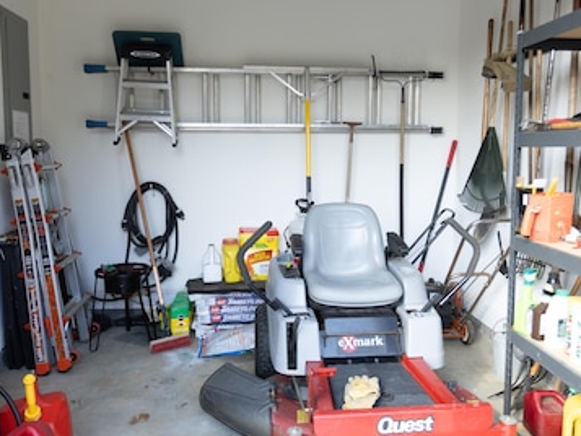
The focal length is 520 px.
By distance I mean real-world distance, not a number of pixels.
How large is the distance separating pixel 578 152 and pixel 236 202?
2.30 m

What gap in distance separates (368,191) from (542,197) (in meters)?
2.10

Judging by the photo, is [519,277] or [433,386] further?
[519,277]

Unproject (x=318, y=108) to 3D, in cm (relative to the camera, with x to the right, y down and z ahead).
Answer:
(21, -82, 385)

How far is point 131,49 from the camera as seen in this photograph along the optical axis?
11.3ft

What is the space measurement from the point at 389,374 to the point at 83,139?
273 cm

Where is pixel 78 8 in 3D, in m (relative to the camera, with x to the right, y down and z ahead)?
(-1.49, -1.48, 3.65)

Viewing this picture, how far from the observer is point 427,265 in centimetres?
407

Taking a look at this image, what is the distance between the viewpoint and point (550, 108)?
2741 millimetres

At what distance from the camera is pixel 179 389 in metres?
2.72

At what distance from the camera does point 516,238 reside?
80.8 inches

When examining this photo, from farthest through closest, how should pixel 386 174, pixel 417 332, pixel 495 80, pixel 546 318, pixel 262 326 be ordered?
pixel 386 174
pixel 495 80
pixel 262 326
pixel 417 332
pixel 546 318

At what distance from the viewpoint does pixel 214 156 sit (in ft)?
12.6

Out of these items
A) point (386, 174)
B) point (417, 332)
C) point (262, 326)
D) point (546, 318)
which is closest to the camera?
point (546, 318)

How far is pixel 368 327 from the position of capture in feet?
7.90

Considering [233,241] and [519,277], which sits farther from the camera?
[233,241]

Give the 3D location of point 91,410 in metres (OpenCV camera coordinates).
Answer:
(-0.93, 0.90, 2.50)

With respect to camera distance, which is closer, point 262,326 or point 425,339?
point 425,339

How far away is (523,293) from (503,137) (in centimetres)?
143

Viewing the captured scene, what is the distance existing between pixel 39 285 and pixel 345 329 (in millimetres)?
1666

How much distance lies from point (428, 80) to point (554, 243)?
7.51 feet

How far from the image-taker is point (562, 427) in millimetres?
2047

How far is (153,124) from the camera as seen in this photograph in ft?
12.2
